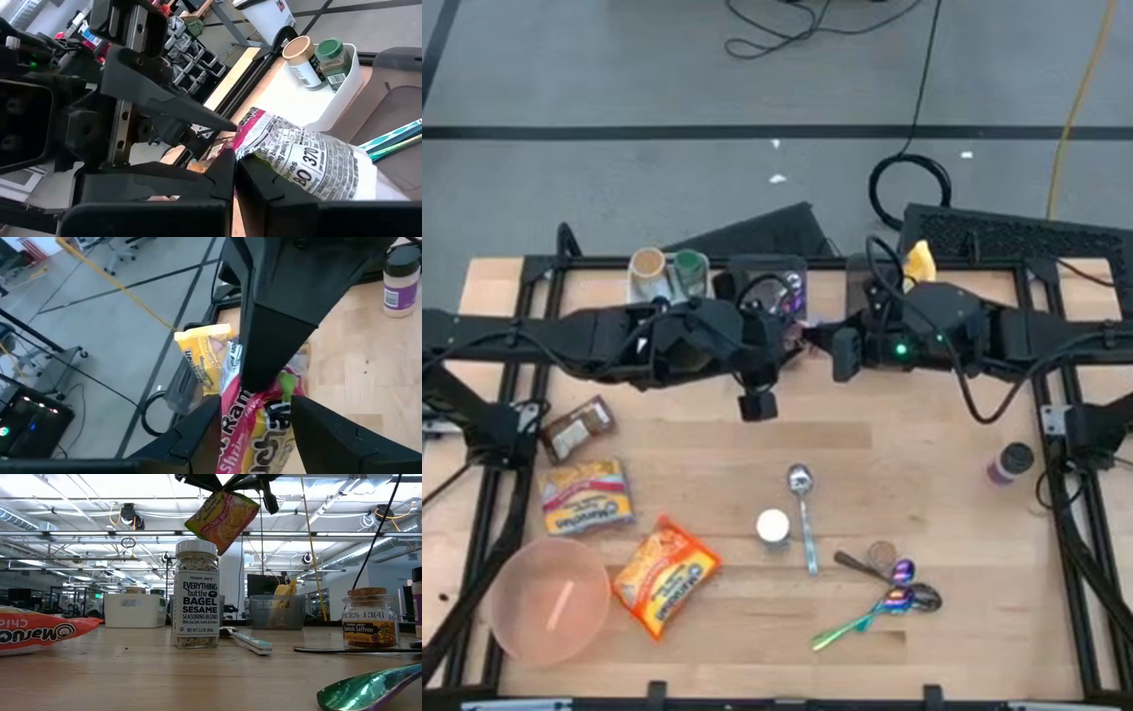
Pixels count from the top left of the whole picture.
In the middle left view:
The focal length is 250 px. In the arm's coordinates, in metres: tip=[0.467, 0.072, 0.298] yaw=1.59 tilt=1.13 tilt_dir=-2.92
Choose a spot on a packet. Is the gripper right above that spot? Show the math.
Packet: at (251, 449)
Where the gripper would land: (253, 403)
Offset right in the picture: about -0.007 m
Offset up in the picture: about -0.014 m
Picture right, in the arm's axes = (cos(yaw), sin(yaw)) = (cos(1.59), sin(1.59)) = (-0.019, 1.000)
Picture up, in the arm's axes = (-sin(yaw), cos(yaw)) = (-1.000, -0.019)
Move = offset right * picture right + offset up * picture up = -0.007 * (-0.019, 1.000) + (-0.014) * (-1.000, -0.019) = (0.014, -0.007) m
New position = tip + move = (0.467, 0.072) + (0.014, -0.007) = (0.481, 0.065) m
Distance to move = sqrt(0.014^2 + (-0.007)^2) = 0.016 m
Lined up (within 0.02 m)? 0.016 < 0.02, so yes
